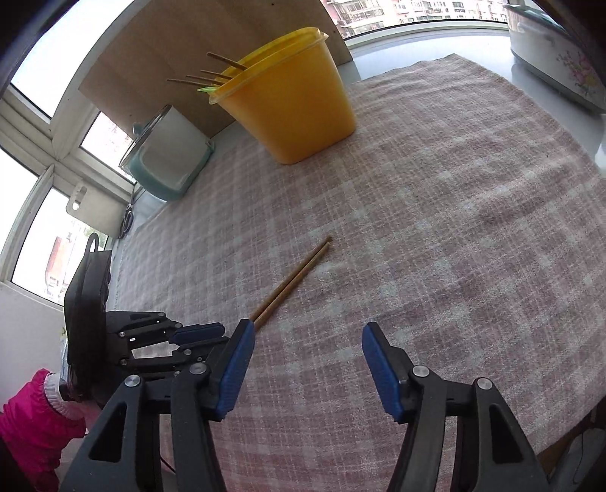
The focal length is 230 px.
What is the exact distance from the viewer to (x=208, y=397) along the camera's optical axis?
64 mm

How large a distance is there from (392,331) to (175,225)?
0.396 meters

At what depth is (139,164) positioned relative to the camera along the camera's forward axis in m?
0.302

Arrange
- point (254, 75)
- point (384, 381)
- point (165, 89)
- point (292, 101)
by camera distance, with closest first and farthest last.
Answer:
1. point (384, 381)
2. point (254, 75)
3. point (292, 101)
4. point (165, 89)

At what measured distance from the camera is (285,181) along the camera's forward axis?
0.924 feet

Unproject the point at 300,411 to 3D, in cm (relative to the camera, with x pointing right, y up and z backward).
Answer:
(-0.4, -12.7, -17.1)

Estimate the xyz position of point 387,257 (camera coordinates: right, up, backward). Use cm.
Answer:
(6.9, 0.5, -18.9)

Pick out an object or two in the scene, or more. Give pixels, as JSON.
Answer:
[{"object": "pale worktop", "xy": [428, 42]}]

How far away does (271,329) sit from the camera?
0.703 ft

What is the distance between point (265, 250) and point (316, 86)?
18.8 cm

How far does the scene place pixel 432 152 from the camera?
20.2 centimetres

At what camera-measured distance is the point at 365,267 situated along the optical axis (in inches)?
7.67

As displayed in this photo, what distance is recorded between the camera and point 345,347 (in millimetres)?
177

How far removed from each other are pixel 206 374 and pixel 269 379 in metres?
0.142

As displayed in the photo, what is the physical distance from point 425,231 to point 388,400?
152mm

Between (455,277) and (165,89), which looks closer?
(455,277)

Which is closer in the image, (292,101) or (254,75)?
(254,75)

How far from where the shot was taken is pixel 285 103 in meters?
0.201
